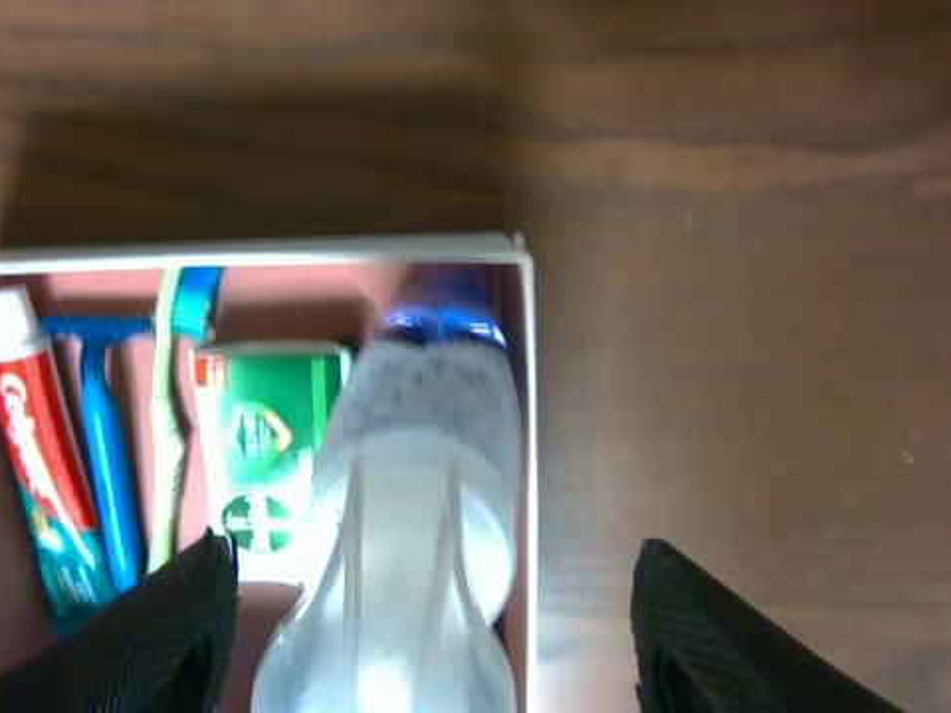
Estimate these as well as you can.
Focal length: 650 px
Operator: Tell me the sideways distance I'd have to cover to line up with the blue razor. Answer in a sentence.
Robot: For the fingers to line up with the blue razor, the hand should shift 12.0cm to the left.
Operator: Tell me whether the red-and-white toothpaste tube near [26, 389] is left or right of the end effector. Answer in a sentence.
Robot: Compared with the jaws, the red-and-white toothpaste tube is off to the left.
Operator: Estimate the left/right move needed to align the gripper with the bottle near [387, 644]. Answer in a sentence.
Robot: With respect to the gripper tips, the lateral displacement of the bottle near [387, 644] is 0.5cm to the left.
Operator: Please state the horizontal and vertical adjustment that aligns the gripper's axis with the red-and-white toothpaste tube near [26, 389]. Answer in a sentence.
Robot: It's 14.5cm to the left and 3.5cm down in the gripper's frame.
